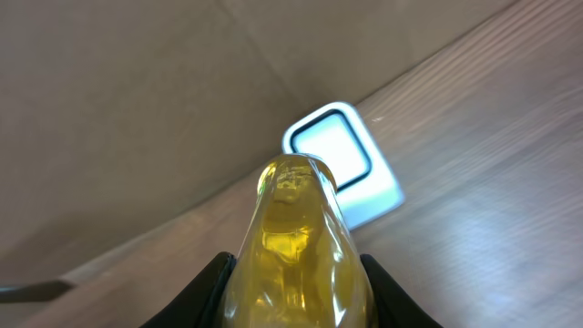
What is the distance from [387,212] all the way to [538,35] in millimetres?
270

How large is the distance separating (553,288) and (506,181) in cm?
10.4

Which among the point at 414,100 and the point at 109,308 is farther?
the point at 109,308

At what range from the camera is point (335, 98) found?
0.393 m

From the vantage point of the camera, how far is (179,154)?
37.5 centimetres

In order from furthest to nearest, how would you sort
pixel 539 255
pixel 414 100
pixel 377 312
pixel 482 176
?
1. pixel 414 100
2. pixel 482 176
3. pixel 539 255
4. pixel 377 312

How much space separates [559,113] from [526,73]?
0.191 feet

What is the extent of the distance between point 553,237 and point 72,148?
488 mm

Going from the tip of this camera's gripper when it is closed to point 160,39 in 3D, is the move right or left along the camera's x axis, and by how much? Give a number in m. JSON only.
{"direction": "left", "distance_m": 0.110}

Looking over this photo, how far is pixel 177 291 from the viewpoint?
0.450m

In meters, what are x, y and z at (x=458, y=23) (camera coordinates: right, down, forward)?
(0.203, -0.173, 0.358)

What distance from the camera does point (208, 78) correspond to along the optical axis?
0.976ft

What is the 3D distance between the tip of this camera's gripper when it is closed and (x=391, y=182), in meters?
0.234

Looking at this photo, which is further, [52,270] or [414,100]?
[52,270]

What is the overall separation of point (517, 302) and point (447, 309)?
61mm

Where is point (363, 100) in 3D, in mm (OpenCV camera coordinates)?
(100, -89, 413)

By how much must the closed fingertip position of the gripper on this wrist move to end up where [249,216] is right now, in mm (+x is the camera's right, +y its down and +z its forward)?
(-63, 42, 341)

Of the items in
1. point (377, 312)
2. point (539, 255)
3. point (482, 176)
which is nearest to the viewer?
point (377, 312)

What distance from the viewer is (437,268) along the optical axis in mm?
312

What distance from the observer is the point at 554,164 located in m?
0.296

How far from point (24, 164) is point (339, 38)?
0.354 m

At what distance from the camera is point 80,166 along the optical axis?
332 mm

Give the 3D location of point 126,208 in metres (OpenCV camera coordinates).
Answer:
(-0.242, 0.063, 0.428)

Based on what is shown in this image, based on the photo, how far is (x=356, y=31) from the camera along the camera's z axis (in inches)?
12.41

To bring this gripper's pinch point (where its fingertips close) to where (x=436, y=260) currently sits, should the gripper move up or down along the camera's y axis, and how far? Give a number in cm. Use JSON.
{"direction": "down", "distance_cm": 6.8}

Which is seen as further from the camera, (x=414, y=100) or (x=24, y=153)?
(x=414, y=100)

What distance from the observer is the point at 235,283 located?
3.03 inches
